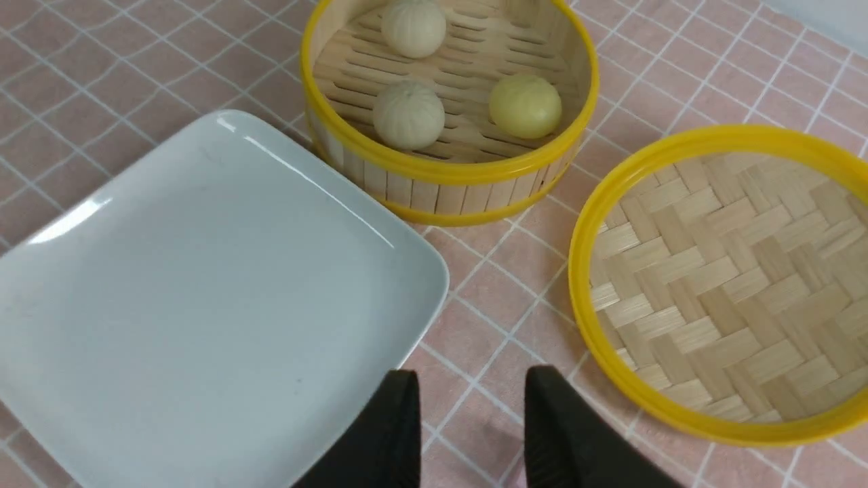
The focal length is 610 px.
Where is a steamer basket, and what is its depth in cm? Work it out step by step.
Location: (465, 181)
Edge pixels: (306, 112), (591, 112)
Apparent span = 591 - 306 = 285 px
Real span ≈ 20.7 cm
Depth = focal length × real span / apparent span = 610 × 20.7 / 285 = 44.3 cm
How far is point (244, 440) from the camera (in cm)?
37.0
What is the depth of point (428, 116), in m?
0.438
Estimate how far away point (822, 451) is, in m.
0.404
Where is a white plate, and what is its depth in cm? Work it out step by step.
Location: (221, 299)
Edge pixels: (59, 462), (337, 174)
Apparent span = √((337 - 59)² + (462 - 174)²) = 400 px
Real span ≈ 24.7 cm
Depth = focal length × real span / apparent span = 610 × 24.7 / 400 = 37.7 cm
